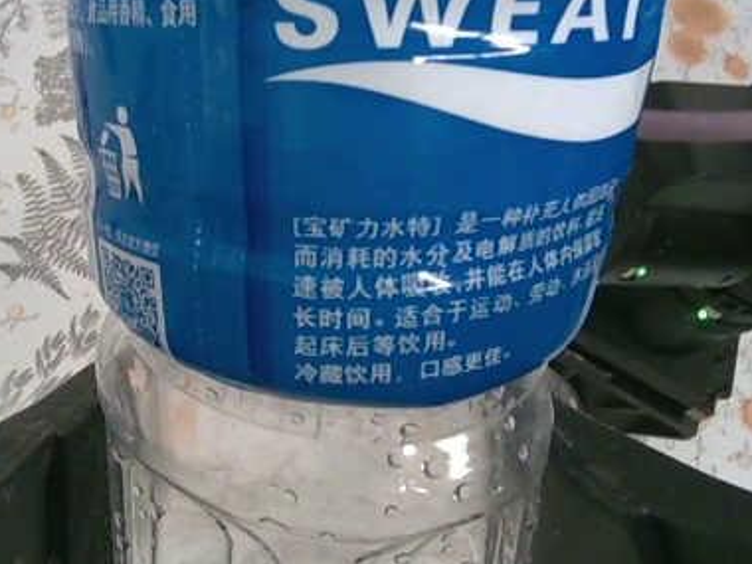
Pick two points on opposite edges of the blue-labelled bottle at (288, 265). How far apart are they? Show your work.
True size ~ 5.1 cm
Edges: (95, 265), (598, 265)
Apparent size = 598 - 95 = 503 px
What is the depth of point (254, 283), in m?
0.067
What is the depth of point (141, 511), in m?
0.103
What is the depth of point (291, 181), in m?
0.062
